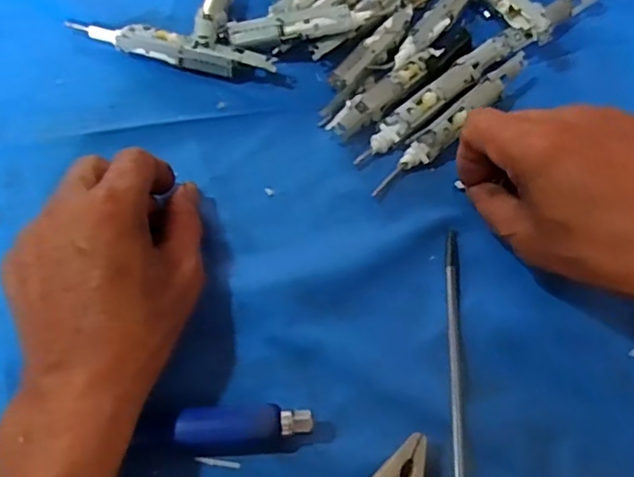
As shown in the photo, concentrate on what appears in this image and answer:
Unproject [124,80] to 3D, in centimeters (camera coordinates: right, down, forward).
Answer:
(-12.9, -10.6, 39.1)

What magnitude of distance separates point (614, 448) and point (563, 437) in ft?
0.09

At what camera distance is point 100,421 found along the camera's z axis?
24.0cm

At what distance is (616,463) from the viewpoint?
29.4cm

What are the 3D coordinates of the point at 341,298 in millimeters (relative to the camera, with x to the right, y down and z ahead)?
(14, 33, 323)

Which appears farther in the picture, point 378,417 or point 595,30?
point 595,30

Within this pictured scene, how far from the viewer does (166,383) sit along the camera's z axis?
0.28 m

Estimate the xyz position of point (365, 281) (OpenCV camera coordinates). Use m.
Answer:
(0.028, 0.024, 0.328)

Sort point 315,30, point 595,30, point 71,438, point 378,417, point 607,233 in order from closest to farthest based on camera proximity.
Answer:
point 71,438 → point 607,233 → point 378,417 → point 315,30 → point 595,30

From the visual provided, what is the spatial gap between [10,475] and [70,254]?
91 millimetres

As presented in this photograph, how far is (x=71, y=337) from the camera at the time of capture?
0.821 feet

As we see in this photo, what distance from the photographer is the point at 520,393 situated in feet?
1.00

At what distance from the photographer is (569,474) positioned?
29.0cm

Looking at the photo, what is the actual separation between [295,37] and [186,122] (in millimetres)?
94

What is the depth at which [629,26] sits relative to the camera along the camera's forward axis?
44.8cm

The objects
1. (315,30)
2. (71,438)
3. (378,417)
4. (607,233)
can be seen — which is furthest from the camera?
(315,30)

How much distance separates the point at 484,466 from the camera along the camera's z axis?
287 mm

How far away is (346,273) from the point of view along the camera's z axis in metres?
0.33

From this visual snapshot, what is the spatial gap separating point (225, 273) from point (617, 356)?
0.22 metres

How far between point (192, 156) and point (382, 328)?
160 millimetres

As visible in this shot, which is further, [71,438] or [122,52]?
[122,52]

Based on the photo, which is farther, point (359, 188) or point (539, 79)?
point (539, 79)

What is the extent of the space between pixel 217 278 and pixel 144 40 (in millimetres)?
180
